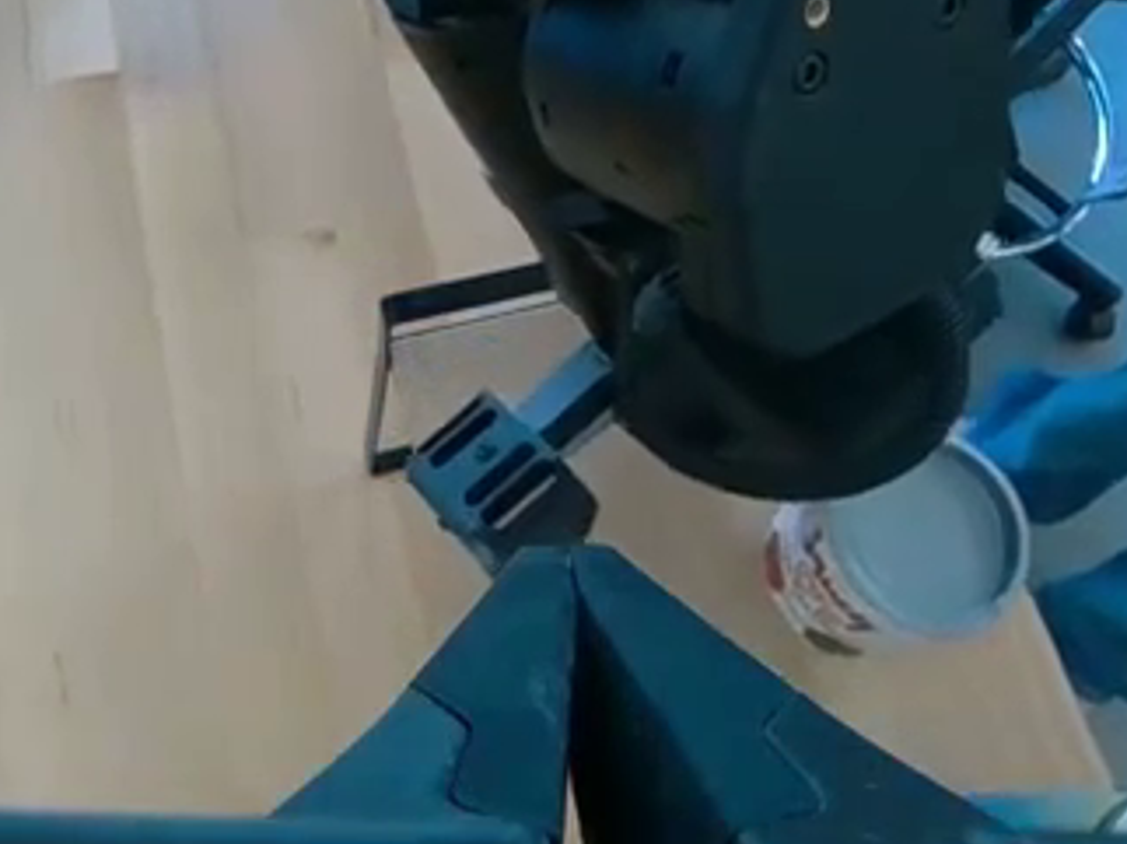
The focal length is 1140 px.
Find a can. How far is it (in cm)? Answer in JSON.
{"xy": [901, 558], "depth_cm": 34.6}
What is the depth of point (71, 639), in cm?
50.4
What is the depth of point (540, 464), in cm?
29.1
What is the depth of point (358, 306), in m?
0.576
